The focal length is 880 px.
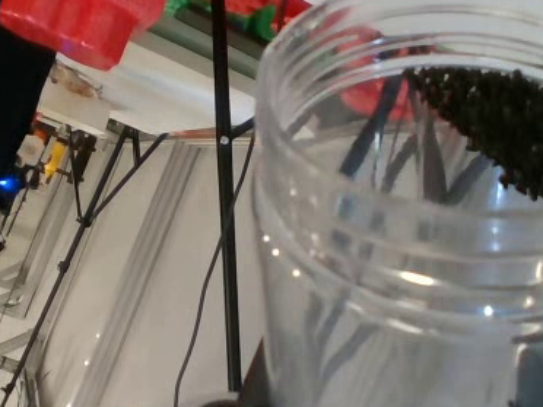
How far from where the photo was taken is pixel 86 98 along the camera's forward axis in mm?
2100

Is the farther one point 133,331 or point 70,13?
point 133,331

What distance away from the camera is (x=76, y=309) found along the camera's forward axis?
352.2cm

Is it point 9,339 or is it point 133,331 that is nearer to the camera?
point 133,331

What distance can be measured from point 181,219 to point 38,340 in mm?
1416

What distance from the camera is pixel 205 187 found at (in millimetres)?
2686

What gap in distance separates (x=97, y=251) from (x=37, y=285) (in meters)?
0.68

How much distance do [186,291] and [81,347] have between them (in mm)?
929

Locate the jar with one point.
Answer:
[461, 261]

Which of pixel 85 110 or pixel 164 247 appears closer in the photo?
pixel 85 110

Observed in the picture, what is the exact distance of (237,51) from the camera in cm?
126.4

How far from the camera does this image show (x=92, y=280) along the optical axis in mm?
3441

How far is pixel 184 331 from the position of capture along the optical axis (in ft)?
7.83

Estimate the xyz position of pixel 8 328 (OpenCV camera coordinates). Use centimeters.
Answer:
(-126.1, 60.2, 419.8)

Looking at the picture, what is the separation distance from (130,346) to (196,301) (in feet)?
1.63

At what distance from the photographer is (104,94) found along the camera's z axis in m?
2.07

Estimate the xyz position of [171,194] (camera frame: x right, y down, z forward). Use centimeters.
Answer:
(-33.8, -3.0, 297.0)

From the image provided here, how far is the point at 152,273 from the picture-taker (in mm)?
2847
